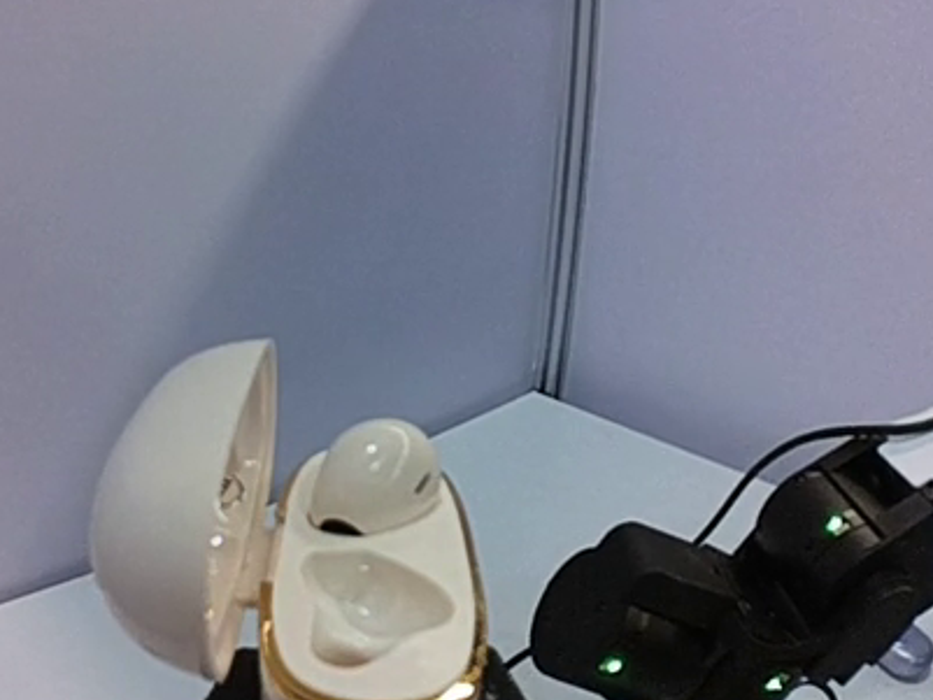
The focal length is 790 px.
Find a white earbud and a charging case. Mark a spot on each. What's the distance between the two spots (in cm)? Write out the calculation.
White earbud: pixel (380, 470), depth ≈ 8.5 cm
Charging case: pixel (371, 619), depth ≈ 7.0 cm
Offset across the image ≈ 1.1 cm
Depth offset = 8.5 − 7.0 = 1.5 cm
Total distance = √(offset across the image² + depth offset²) = √(1.1² + 1.5²) = 1.9 cm
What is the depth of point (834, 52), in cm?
69.6
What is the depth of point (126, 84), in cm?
54.3
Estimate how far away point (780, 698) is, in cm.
27.4
